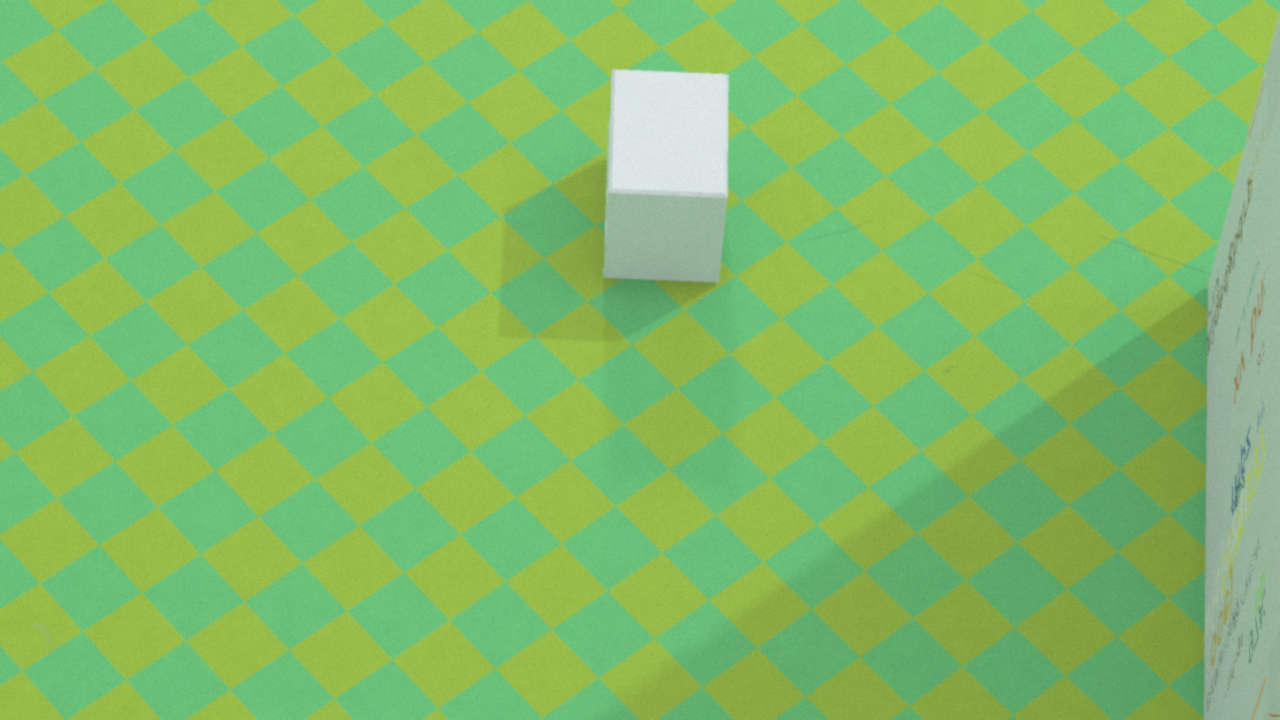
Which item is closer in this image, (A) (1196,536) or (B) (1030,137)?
(A) (1196,536)

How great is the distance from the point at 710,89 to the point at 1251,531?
21.7 cm

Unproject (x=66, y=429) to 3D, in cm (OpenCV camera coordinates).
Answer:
(-15.7, 1.9, 108.6)

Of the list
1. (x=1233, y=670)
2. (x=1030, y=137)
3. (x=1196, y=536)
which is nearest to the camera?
(x=1233, y=670)

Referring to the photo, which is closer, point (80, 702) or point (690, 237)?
point (80, 702)

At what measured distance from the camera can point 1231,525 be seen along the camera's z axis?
1.03 meters

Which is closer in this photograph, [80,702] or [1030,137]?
[80,702]

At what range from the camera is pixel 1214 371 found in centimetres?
109.7

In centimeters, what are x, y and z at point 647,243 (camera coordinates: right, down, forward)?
(0.2, -3.3, 111.0)

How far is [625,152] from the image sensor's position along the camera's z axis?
1.10 m

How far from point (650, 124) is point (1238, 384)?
0.596ft

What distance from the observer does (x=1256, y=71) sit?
1.18 m

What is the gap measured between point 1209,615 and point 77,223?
338 mm

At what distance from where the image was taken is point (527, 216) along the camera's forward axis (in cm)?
113.7

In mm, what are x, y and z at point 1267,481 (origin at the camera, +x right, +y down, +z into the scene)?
(154, 30, 973)

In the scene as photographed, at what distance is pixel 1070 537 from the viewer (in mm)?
1080

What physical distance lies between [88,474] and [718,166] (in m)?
0.19

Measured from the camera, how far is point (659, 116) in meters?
1.11

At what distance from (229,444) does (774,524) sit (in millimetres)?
151

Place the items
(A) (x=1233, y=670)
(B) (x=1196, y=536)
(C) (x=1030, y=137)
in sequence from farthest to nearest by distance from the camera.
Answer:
(C) (x=1030, y=137), (B) (x=1196, y=536), (A) (x=1233, y=670)

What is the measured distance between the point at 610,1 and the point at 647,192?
0.11 m

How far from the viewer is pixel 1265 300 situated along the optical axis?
1.01 meters

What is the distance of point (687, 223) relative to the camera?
1103 mm
